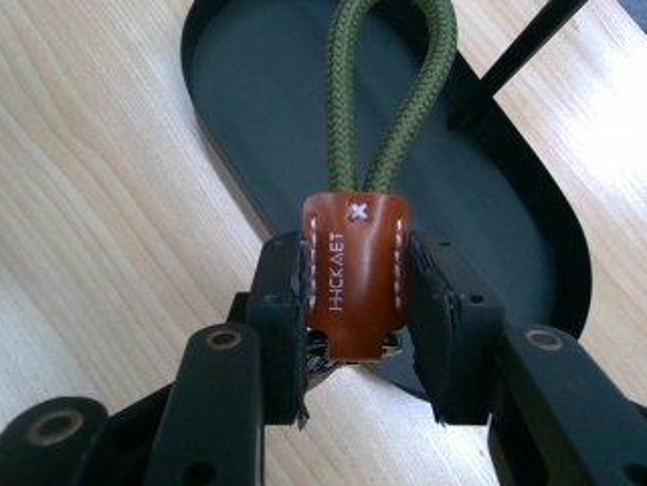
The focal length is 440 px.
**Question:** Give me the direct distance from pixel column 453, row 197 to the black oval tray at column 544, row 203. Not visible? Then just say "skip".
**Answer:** It's about 2.1 inches.

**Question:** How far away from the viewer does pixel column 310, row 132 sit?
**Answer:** Its depth is about 10.8 inches.

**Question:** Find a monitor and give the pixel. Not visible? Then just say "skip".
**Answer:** skip

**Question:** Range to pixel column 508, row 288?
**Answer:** Approximately 10.6 inches.

